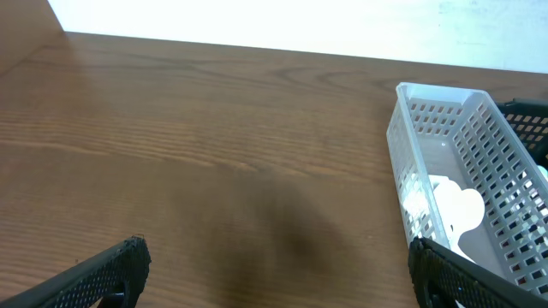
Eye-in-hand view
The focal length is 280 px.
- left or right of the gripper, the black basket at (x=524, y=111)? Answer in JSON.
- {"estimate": "right"}
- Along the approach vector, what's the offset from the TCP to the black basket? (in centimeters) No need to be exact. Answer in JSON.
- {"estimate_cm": 29}
